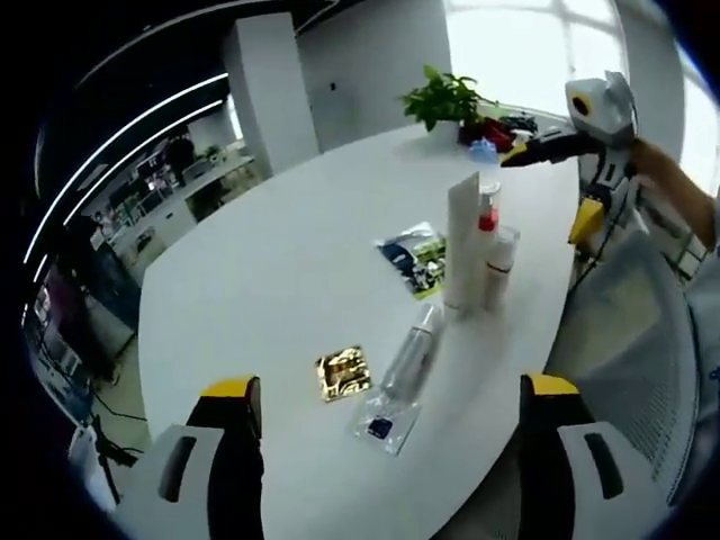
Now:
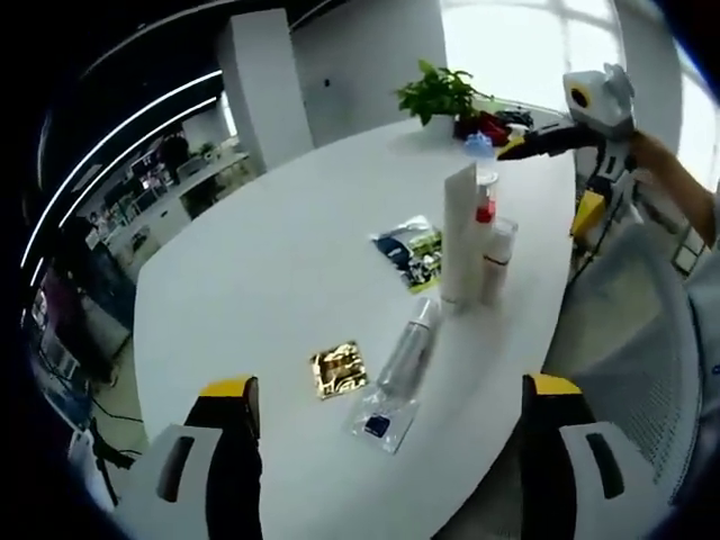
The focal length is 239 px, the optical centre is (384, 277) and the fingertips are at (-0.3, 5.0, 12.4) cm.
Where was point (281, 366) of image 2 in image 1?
[287, 368]
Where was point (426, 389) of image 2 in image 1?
[428, 393]
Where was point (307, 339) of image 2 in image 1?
[312, 343]
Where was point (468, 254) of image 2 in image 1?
[471, 262]
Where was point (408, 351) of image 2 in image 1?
[411, 356]
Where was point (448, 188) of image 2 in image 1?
[451, 198]
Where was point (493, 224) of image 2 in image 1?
[495, 232]
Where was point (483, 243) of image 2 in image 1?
[485, 251]
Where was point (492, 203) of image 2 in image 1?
[494, 211]
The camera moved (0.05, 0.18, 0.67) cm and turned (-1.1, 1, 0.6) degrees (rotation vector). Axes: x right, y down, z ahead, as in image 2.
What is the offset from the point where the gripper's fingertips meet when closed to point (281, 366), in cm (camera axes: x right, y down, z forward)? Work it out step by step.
Same point in image 1: (287, 368)
Lens distortion: too large to triangulate
Depth ≈ 27.7 cm
Right of the camera ≈ -13.4 cm
Down from the camera ≈ 11.6 cm
From the fingertips = (right, down, depth) − fingertips = (-13.4, 11.6, 27.7) − (-0.3, 5.0, 12.4) = (-13.1, 6.6, 15.3) cm
Would closing now pinch that exact spot? no
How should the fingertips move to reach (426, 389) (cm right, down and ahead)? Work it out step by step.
Same point in image 1: (428, 393)
Lens distortion: small
With the camera's turn undone = (428, 393) rotated by (1.1, -1, -0.6) degrees = (424, 387)
Parallax in x = 424 − 426 = -2 px, too small to triangulate
Depth ≈ 23.6 cm
Right of the camera ≈ 4.6 cm
Down from the camera ≈ 12.1 cm
From the fingertips = (right, down, depth) − fingertips = (4.6, 12.1, 23.6) − (-0.3, 5.0, 12.4) = (4.9, 7.1, 11.2) cm
Would closing now pinch that exact spot? no
